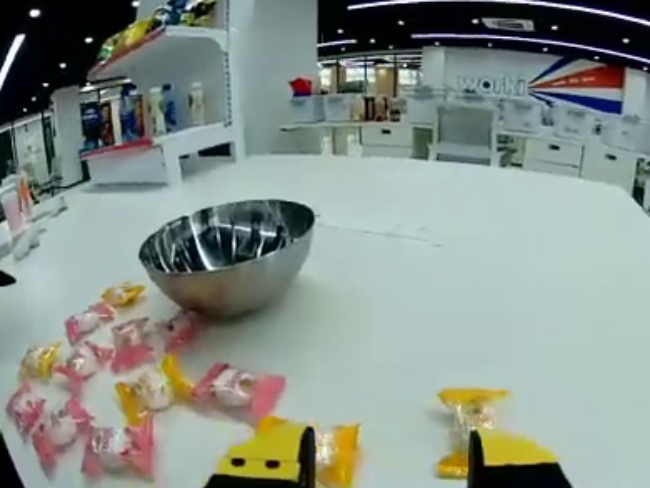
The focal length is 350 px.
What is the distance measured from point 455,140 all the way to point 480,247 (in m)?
1.97

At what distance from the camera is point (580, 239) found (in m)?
0.47

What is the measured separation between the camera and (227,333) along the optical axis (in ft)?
1.15

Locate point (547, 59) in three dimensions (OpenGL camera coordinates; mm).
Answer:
(3883, 3538, -4876)

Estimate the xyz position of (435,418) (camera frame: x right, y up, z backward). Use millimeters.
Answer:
(77, -128, -224)

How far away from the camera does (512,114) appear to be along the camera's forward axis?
1923 mm

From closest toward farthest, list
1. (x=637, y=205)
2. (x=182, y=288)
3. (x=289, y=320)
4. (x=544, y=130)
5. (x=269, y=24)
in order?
(x=182, y=288), (x=289, y=320), (x=637, y=205), (x=544, y=130), (x=269, y=24)

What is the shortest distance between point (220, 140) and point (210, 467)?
1220 millimetres

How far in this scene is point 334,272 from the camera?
0.45 metres

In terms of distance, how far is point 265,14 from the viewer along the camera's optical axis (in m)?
2.69

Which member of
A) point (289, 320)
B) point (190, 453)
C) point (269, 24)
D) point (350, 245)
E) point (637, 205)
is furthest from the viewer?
point (269, 24)

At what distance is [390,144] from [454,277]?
221.8cm

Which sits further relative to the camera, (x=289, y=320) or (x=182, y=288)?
(x=289, y=320)

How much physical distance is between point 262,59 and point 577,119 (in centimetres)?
254.4

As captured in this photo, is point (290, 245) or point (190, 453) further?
point (290, 245)

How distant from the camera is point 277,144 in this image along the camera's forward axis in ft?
10.21

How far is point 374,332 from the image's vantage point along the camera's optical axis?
33.0cm

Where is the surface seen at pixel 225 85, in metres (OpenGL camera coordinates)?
(-0.400, 0.600, -1.220)

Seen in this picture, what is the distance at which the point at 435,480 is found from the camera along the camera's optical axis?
178 mm

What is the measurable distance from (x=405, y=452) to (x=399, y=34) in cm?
690.9

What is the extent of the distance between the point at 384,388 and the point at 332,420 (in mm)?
51

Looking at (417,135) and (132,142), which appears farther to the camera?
(417,135)

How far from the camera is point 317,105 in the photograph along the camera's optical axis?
109.61 inches
